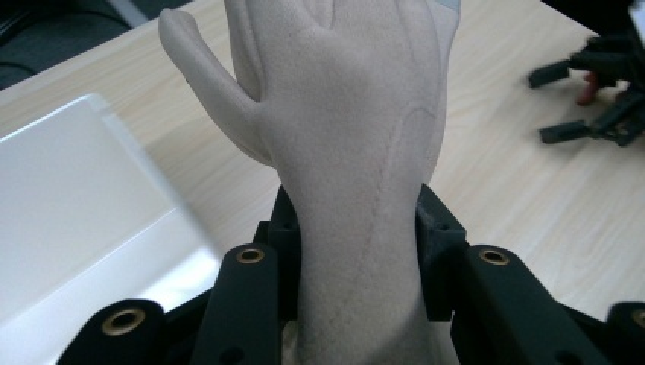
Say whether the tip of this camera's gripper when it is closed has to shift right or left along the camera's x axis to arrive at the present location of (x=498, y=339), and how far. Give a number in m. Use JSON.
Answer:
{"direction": "right", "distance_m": 0.020}

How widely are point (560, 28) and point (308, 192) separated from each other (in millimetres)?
538

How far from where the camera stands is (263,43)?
95mm

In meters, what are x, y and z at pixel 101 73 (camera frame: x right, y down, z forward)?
(-0.255, -0.126, 0.377)

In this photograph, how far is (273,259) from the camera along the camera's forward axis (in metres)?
0.073

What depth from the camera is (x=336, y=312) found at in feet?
0.243

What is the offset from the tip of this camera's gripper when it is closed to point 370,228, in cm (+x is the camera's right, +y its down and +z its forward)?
(0.2, 0.4, -3.4)

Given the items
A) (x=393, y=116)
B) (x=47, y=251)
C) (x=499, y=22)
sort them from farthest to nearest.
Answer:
(x=499, y=22) > (x=47, y=251) > (x=393, y=116)

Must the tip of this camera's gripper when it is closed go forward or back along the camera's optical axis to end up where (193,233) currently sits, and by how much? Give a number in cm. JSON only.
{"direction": "forward", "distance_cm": 18.5}

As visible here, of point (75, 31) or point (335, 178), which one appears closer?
point (335, 178)

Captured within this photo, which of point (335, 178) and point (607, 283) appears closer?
point (335, 178)

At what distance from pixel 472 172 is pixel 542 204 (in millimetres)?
75

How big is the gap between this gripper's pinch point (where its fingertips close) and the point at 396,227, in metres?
0.034

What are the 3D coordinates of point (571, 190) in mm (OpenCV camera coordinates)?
(258, 8, 340)

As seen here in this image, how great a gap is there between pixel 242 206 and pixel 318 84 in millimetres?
241

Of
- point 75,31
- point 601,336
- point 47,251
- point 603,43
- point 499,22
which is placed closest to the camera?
point 601,336

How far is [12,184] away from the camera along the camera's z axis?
0.292 metres

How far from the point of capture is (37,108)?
353 mm

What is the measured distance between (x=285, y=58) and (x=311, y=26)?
0.012 meters

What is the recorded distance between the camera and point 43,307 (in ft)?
0.872

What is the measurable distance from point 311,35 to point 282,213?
0.166 ft

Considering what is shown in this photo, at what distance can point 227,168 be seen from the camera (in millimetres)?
332

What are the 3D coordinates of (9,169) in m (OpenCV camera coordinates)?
(-0.284, -0.012, 0.298)

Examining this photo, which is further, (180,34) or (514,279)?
(180,34)

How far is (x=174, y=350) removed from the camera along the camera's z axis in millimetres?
63

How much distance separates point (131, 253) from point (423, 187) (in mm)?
280

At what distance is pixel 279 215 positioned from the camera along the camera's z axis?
0.086 m
